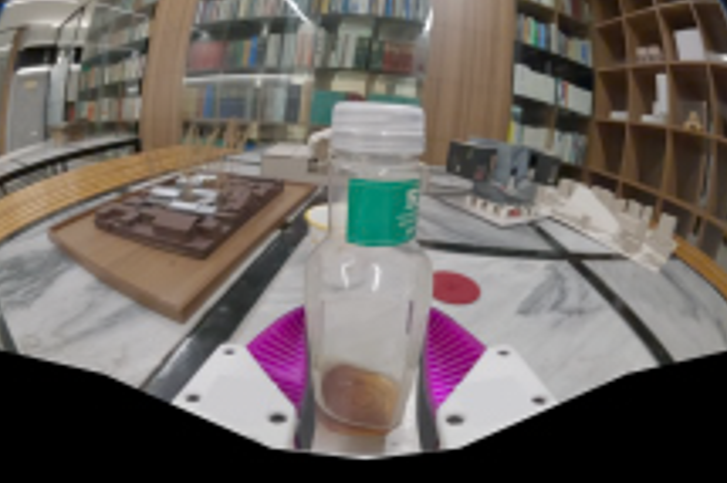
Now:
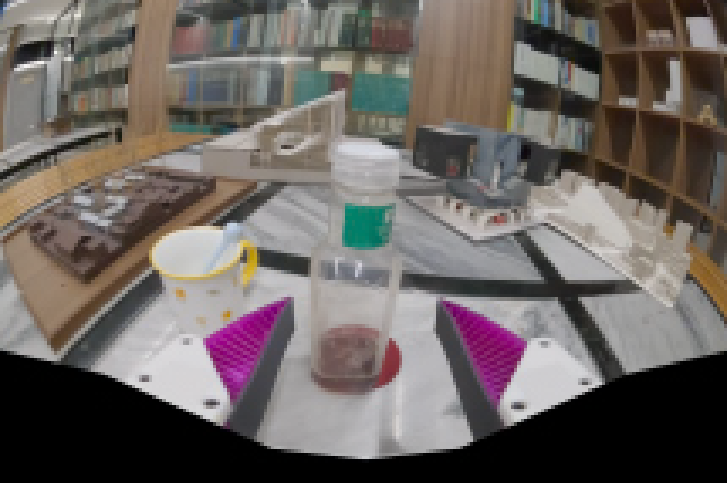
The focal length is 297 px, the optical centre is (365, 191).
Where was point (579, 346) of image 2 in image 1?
[587, 286]
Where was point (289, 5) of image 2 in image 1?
[302, 27]
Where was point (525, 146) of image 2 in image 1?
[533, 156]
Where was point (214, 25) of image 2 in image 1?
[231, 42]
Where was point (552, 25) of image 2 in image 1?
[549, 47]
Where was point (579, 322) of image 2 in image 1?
[585, 273]
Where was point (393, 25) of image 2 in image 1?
[405, 49]
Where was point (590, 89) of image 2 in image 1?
[583, 105]
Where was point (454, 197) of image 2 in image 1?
[479, 197]
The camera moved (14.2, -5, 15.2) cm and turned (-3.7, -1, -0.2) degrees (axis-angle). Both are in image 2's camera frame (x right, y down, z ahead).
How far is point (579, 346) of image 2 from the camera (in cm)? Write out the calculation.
Same point in image 1: (587, 286)
Lens distortion: too large to triangulate
Estimated depth ~ 25.9 cm
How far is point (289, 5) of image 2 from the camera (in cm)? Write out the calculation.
Same point in image 1: (302, 27)
Lens distortion: too large to triangulate
Estimated depth ~ 194.6 cm
